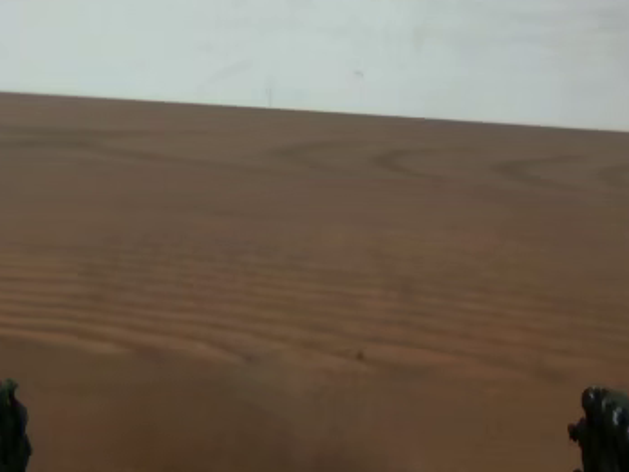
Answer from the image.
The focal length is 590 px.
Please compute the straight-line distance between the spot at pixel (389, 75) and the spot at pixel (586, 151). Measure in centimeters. Approximately 20.4 centimeters
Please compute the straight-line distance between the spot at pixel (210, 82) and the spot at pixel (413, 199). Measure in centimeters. Approximately 25.7 centimeters
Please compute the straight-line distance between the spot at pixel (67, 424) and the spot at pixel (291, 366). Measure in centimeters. Approximately 11.3 centimeters
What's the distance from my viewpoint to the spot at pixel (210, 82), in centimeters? Approximately 59.4 centimeters
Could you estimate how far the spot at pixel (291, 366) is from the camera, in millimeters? Approximately 318 millimeters
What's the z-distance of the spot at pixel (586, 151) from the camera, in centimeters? Approximately 56.1 centimeters
